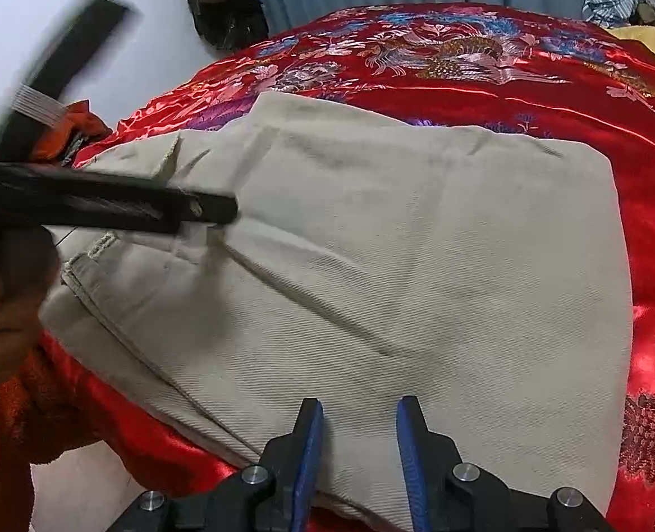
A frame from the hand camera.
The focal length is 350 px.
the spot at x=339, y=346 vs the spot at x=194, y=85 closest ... the spot at x=339, y=346
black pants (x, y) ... no black pants in this image
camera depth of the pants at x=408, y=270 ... 13 cm
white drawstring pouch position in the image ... not in frame
